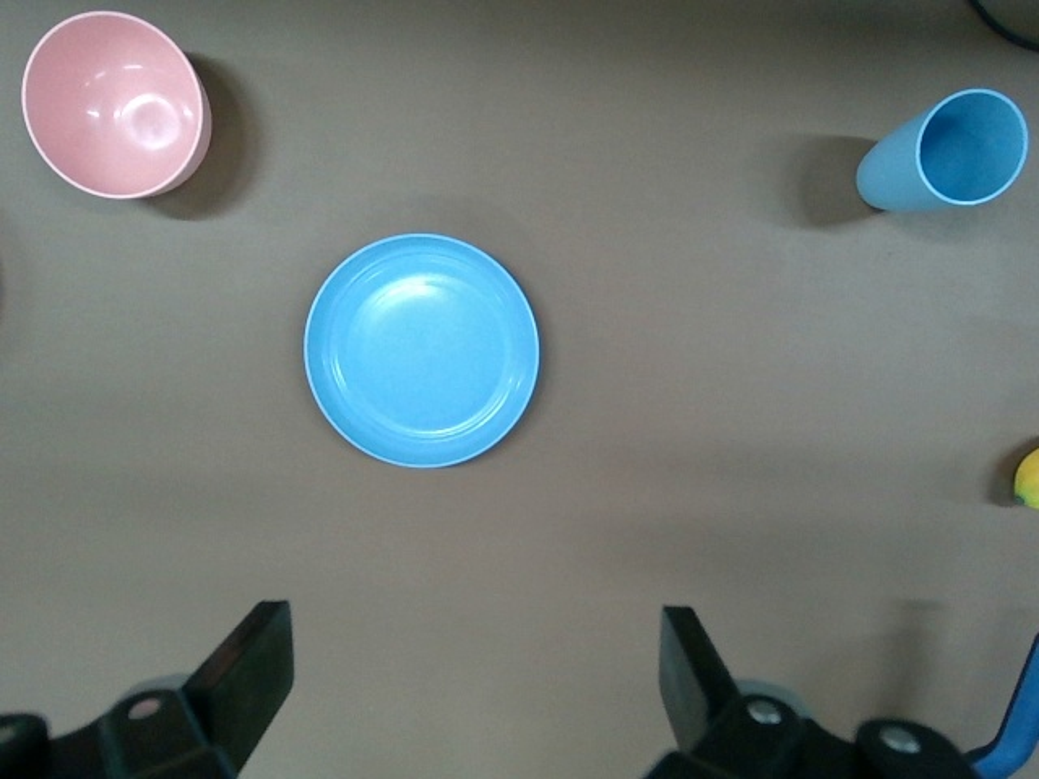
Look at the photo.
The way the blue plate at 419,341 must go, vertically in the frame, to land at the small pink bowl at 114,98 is up.
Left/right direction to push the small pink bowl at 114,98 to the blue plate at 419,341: right.
